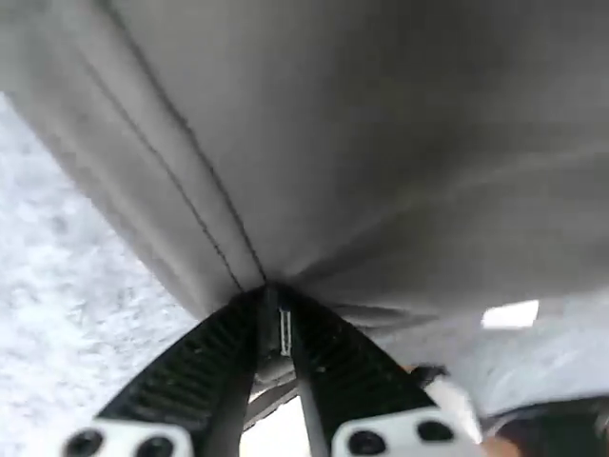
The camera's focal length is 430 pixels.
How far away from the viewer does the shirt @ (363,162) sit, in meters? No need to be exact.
0.10 meters
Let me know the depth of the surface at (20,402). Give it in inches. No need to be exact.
6 inches
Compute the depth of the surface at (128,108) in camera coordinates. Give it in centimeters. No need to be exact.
8 centimeters
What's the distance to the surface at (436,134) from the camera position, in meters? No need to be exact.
0.09 meters
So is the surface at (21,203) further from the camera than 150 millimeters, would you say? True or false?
False
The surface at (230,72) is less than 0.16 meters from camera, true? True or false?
True
